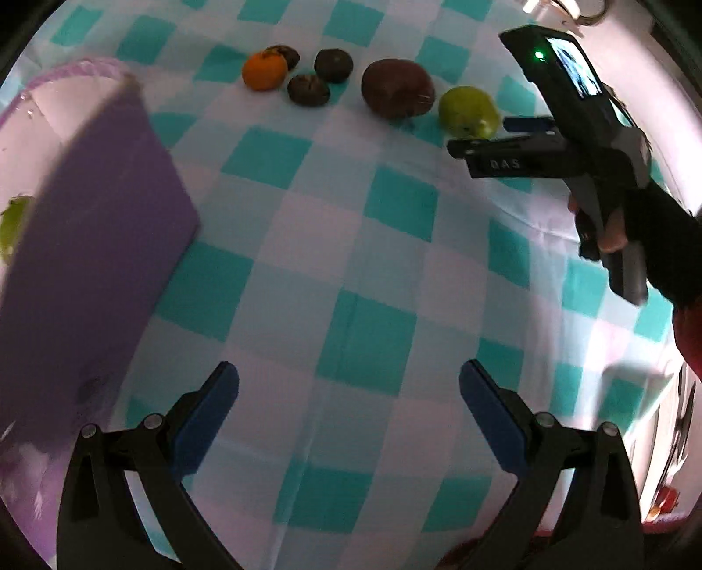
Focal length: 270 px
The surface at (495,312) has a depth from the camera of 18.3 cm.
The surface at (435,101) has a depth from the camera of 22.8 cm.
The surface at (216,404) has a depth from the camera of 8.3 cm.
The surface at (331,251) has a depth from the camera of 16.5 cm.
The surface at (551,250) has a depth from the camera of 21.6 cm.
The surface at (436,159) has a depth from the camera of 20.7 cm.
